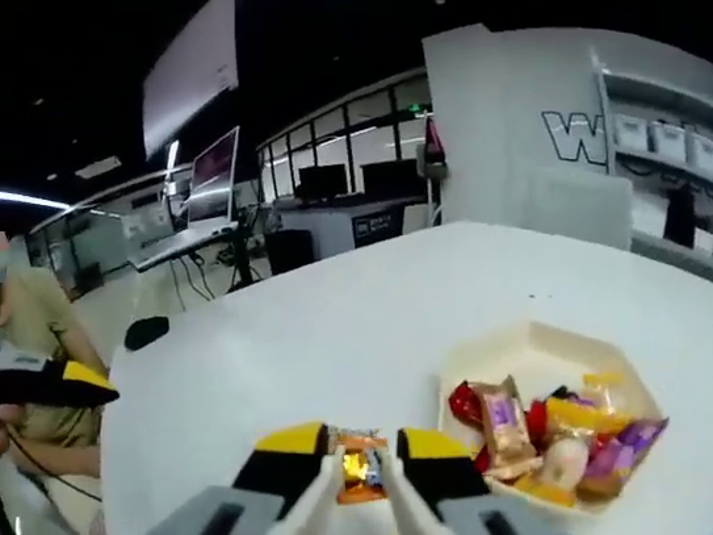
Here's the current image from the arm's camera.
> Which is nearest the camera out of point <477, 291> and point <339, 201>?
Point <477, 291> is nearer the lens.
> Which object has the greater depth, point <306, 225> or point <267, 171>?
Point <267, 171> is the more distant one.
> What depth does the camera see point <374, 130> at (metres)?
That's 3.66 m.
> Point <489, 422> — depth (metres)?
About 0.15 m from the camera.
